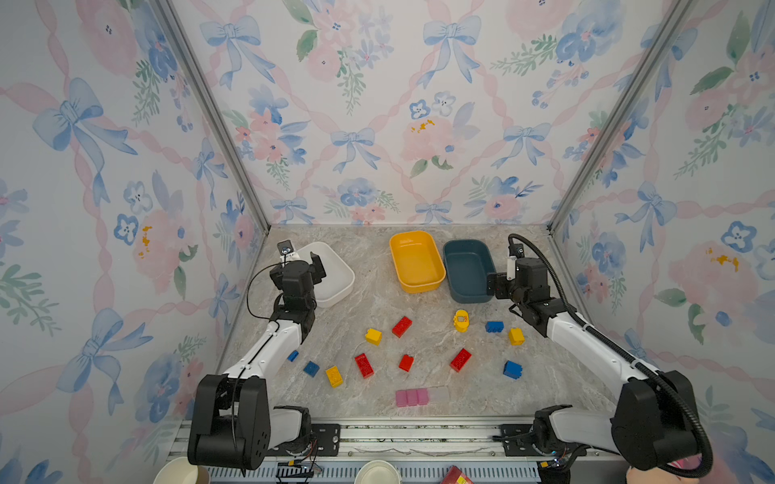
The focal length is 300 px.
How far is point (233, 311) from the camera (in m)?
1.048
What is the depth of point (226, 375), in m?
0.456
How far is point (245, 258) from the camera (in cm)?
114.0
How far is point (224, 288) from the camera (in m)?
0.982
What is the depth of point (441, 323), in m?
0.963
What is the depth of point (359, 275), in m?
1.079
